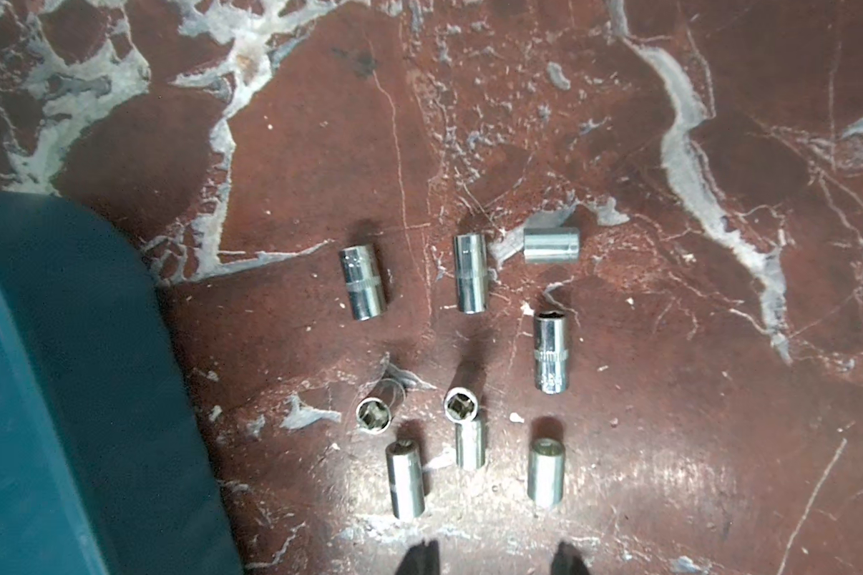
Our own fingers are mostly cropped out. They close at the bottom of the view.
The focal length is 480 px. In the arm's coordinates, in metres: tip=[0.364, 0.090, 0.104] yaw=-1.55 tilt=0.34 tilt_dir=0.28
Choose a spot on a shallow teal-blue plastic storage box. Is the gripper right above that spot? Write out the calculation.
Shallow teal-blue plastic storage box: at (30, 571)
Where the gripper would land: (513, 401)
Error right in the picture ≈ -0.222 m
Error up in the picture ≈ -0.086 m
Picture right, in the arm's axes = (cos(yaw), sin(yaw)) = (cos(-1.55), sin(-1.55)) = (0.021, -1.000)
Picture up, in the arm's axes = (-sin(yaw), cos(yaw)) = (1.000, 0.021)
Move = error right · picture right + error up · picture up = -0.222 · (0.021, -1.000) + (-0.086) · (1.000, 0.021) = (-0.091, 0.220) m
Goal = tip + move = (0.364, 0.090) + (-0.091, 0.220) = (0.273, 0.310) m
Distance to move = √((-0.091)² + 0.220²) = 0.238 m
Lined up (within 0.02 m)? 0.238 ≥ 0.02, so no
